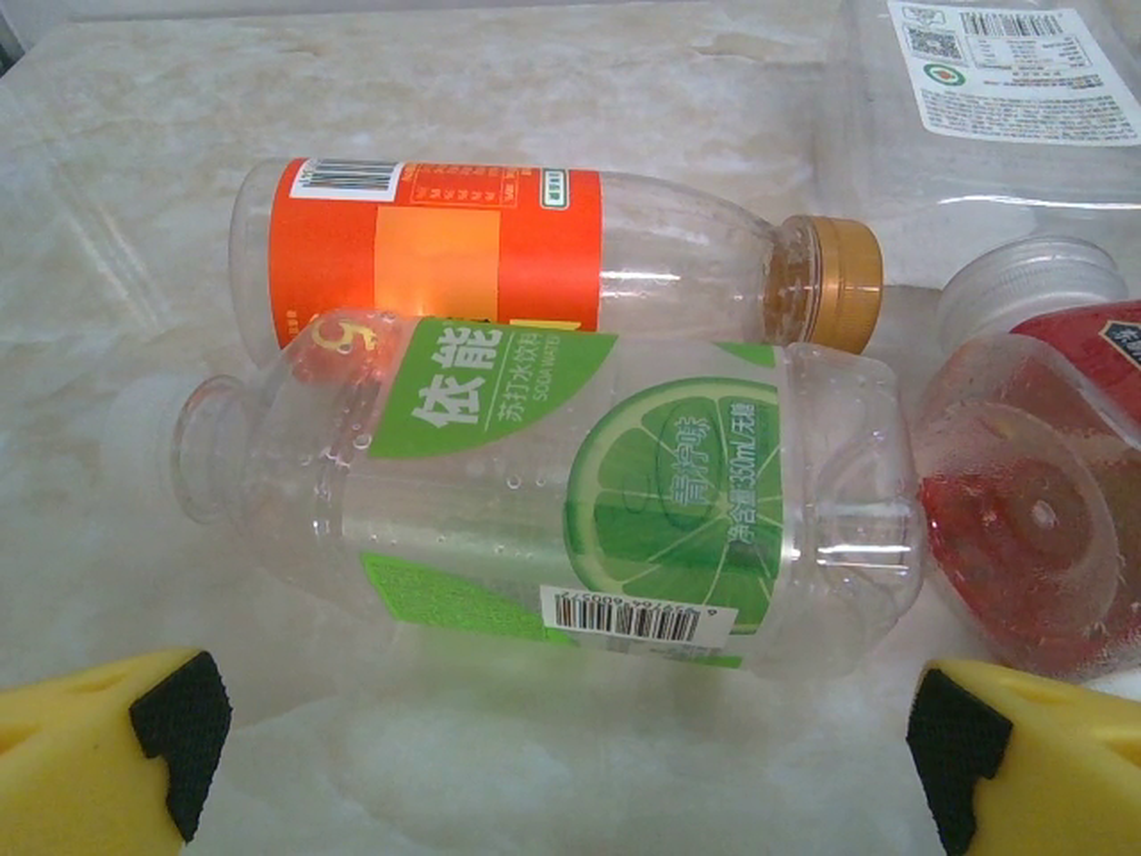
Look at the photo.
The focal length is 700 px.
**Question:** For my lab report, what is the width of the bottle seen at column 683, row 500, in cm? Tell me briefly.
**Answer:** About 6.2 cm.

**Question:** What's the distance from my viewpoint to the bottle seen at column 683, row 500, in cm? Tell me briefly.
**Answer:** 11.7 cm.

